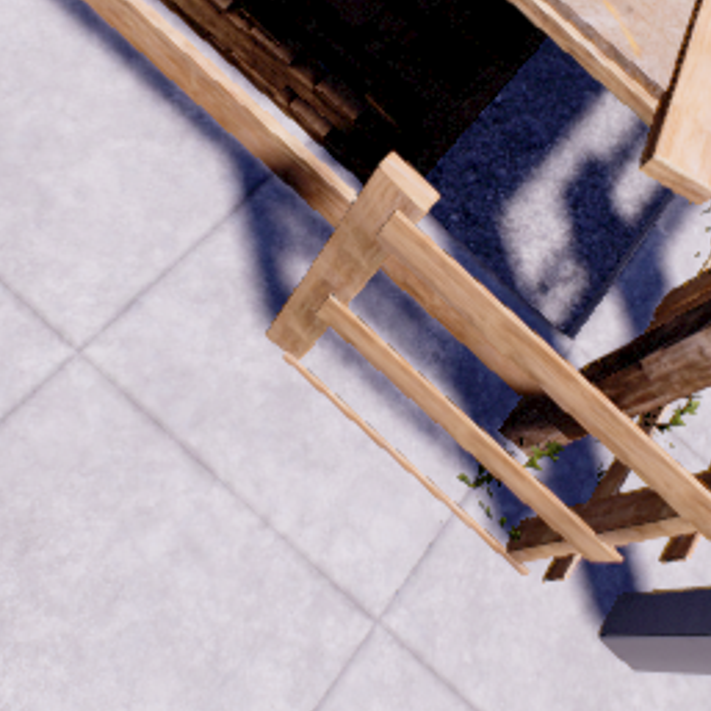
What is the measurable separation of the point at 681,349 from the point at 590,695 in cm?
135

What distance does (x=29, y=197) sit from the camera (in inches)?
114

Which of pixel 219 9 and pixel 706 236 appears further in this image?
pixel 706 236

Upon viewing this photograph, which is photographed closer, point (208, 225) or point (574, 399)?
point (574, 399)

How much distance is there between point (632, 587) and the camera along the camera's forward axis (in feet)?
10.3

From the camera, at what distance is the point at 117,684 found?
102 inches

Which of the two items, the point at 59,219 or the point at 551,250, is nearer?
the point at 59,219

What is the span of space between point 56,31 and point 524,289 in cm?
199

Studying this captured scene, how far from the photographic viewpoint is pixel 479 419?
3139 millimetres

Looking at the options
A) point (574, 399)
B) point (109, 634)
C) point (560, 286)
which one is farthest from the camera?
point (560, 286)

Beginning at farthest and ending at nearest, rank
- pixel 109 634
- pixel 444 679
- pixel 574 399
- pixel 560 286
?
pixel 560 286 → pixel 444 679 → pixel 109 634 → pixel 574 399

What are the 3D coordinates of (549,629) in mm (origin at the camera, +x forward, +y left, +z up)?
(2999, -644, -882)

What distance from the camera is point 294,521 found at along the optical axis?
9.37ft

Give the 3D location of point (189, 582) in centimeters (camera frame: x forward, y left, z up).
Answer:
(272, 48, -65)

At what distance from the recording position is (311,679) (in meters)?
2.75

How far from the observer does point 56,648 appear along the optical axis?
8.45ft

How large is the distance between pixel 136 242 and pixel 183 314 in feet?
0.96

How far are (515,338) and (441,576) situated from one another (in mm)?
1203

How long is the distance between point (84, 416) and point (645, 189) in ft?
8.42

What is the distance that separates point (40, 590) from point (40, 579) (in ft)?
0.10

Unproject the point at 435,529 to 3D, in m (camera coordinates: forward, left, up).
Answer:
(2.98, -0.27, -0.56)

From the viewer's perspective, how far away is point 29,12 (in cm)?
307

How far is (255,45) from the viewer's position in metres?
3.02
